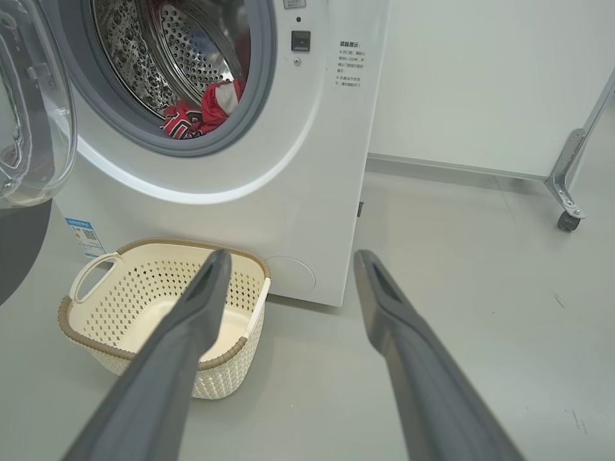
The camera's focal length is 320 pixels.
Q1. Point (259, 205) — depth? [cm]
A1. about 46.6 cm

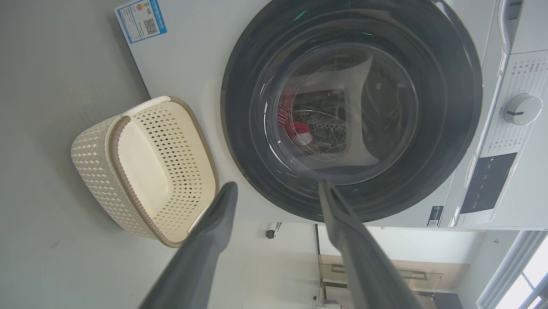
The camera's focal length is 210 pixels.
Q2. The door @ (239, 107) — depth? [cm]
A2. about 39.7 cm

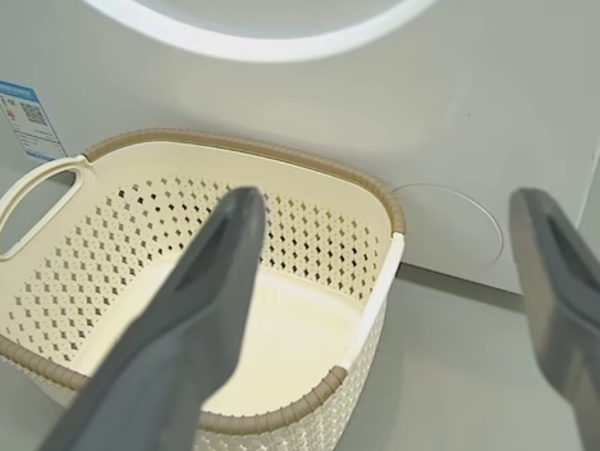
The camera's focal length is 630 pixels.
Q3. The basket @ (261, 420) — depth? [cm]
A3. about 35.6 cm

